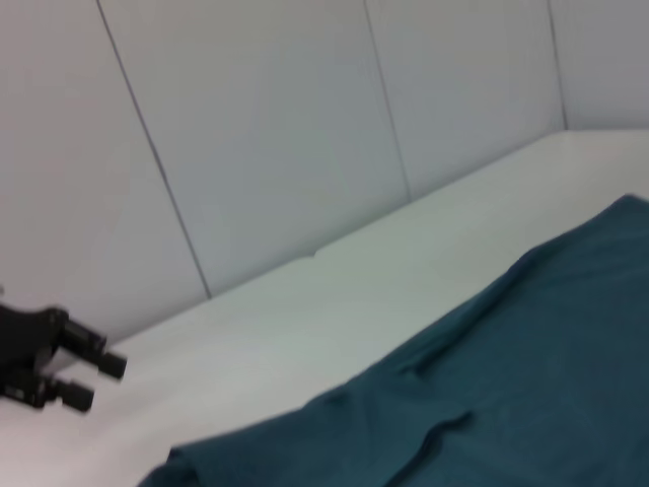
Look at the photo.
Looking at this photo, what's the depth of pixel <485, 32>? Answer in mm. 1078 mm
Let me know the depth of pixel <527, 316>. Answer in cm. 58 cm
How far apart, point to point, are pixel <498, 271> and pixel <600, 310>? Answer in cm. 15 cm
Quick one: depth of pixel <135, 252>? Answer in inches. 33 in
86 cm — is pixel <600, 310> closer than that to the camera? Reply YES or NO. YES
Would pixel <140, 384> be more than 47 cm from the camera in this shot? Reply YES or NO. YES
